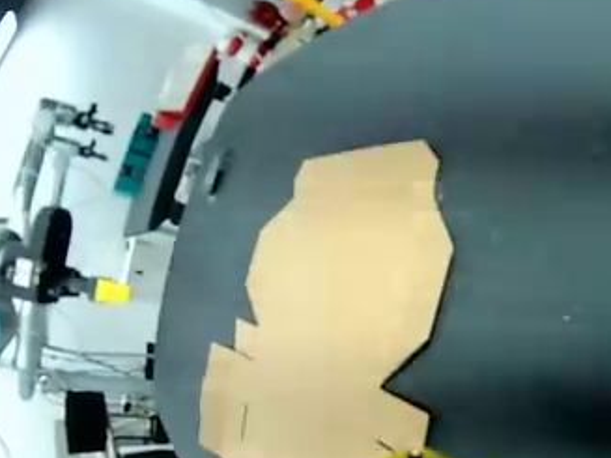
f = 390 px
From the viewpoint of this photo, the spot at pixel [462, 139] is 0.8 ft away.
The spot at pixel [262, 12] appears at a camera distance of 10.3 ft.
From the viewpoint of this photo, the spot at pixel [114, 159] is 9.5 ft away.
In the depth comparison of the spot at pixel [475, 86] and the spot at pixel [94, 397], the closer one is the spot at pixel [475, 86].
